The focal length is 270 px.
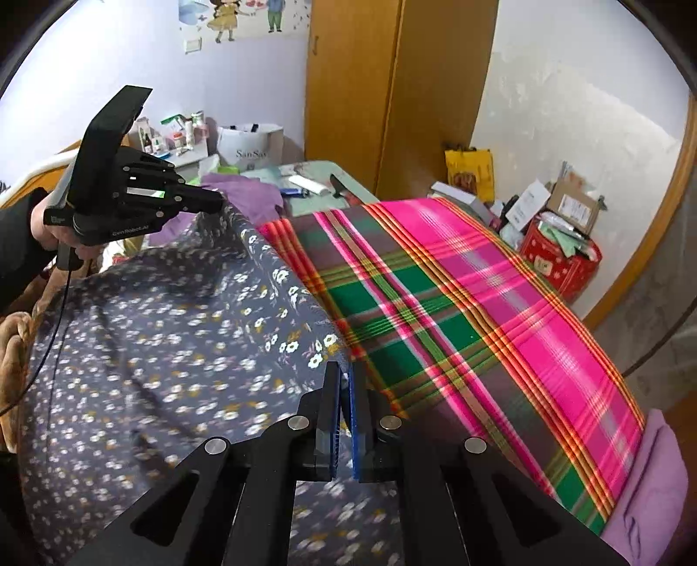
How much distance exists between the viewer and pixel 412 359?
0.717ft

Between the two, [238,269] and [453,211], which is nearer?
[238,269]

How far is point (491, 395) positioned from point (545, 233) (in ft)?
2.683

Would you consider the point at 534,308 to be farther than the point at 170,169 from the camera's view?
Yes

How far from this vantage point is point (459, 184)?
1102 mm

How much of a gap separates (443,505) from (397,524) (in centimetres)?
12.9

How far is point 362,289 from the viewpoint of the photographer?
0.872 feet

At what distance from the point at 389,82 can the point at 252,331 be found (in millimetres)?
971

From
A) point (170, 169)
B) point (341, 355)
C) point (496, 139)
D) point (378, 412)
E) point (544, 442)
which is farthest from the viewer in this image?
point (496, 139)

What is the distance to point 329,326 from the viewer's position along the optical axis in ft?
0.484

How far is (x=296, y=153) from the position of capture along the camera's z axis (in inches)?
62.07

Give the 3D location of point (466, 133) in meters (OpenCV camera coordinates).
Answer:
(0.582, -0.816, 1.044)

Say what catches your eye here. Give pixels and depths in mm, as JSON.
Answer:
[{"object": "floral garment", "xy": [152, 326], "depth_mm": 209}]

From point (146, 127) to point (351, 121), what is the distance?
1085 mm

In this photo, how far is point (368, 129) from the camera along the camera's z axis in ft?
2.976

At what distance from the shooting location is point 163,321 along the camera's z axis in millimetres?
214

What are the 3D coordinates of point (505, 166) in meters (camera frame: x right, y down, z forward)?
(0.729, -0.616, 0.984)

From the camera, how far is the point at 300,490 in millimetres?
140
